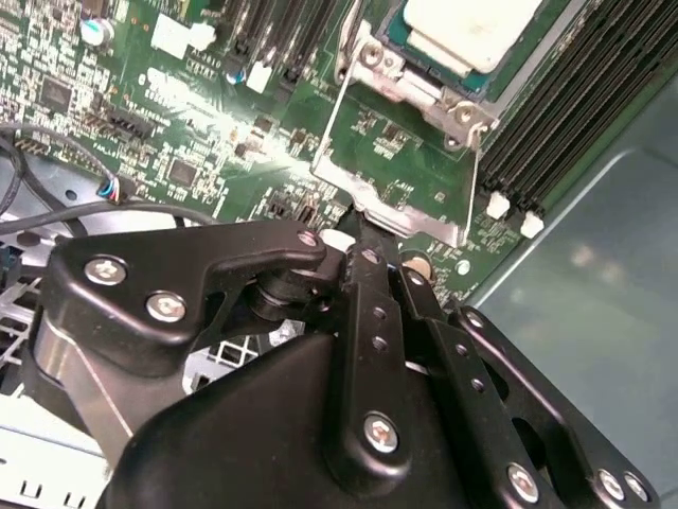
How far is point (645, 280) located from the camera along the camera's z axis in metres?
0.149

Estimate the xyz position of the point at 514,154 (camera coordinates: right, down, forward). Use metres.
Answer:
(0.079, -0.044, 0.186)

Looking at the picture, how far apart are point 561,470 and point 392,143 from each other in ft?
0.458

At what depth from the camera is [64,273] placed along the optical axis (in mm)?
65

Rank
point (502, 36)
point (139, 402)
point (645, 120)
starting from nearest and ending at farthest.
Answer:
point (139, 402) → point (502, 36) → point (645, 120)

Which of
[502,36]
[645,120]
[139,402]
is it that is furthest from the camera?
[645,120]

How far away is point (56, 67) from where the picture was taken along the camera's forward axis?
16.9 centimetres

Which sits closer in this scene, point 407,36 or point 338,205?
point 407,36

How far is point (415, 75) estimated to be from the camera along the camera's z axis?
0.167 meters

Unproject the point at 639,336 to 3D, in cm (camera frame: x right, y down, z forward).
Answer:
(13.3, 3.7, 18.3)

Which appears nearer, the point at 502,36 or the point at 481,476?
the point at 481,476

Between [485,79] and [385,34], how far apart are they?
44mm

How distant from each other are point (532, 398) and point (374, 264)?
0.054m

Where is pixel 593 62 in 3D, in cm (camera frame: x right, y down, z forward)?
(10.4, -7.7, 16.7)

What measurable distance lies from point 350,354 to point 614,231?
147 millimetres

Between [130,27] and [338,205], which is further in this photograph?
[338,205]

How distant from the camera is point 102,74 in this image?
171 mm

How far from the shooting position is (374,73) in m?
0.164

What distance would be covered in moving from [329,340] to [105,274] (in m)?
0.043

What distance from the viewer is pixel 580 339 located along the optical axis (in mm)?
190

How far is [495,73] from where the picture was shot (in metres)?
0.168

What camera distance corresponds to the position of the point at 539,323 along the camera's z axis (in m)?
0.184

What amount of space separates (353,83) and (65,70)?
11.8cm
